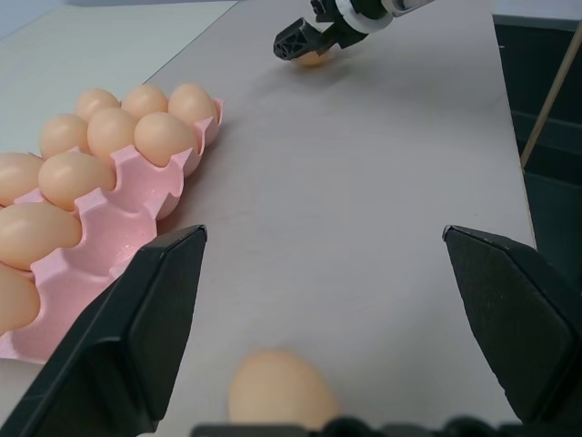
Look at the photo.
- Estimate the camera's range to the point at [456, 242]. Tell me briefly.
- The camera is separated from the point at [456, 242] by 3.8 inches.
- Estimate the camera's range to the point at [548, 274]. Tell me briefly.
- The camera is separated from the point at [548, 274] by 2.7 inches.
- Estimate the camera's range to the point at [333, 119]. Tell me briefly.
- The camera is separated from the point at [333, 119] by 12.2 inches.
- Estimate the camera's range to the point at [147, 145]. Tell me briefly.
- The camera is separated from the point at [147, 145] by 9.5 inches.
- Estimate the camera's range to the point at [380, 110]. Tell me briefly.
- The camera is separated from the point at [380, 110] by 12.3 inches.
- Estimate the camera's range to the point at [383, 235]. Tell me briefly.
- The camera is separated from the point at [383, 235] by 8.4 inches.
